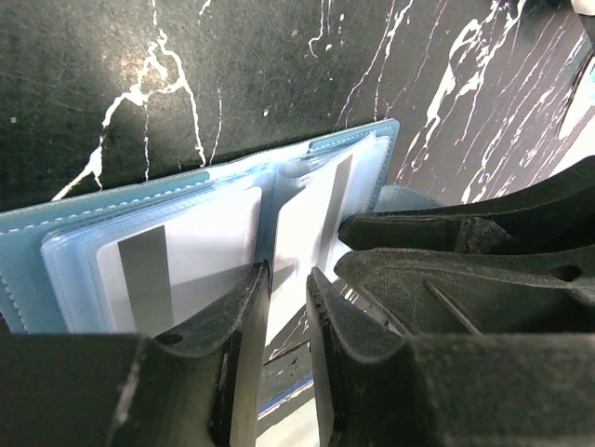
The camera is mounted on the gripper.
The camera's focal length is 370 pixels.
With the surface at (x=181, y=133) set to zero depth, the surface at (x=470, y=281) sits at 39 millimeters.
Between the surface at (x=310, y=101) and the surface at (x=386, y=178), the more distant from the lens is the surface at (x=386, y=178).
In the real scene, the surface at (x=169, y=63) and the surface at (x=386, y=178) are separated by 135 millimeters, point to point.
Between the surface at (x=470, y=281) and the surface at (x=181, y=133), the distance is 116 millimeters.
